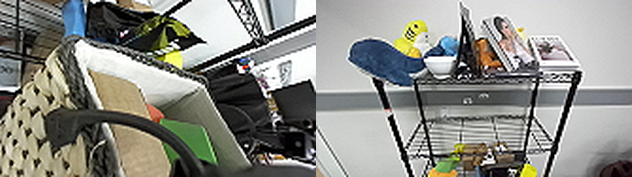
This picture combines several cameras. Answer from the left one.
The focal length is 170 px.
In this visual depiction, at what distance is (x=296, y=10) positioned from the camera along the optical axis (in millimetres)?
948

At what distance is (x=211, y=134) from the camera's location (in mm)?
387

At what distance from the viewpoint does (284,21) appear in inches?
40.50

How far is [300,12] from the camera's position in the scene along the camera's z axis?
963mm
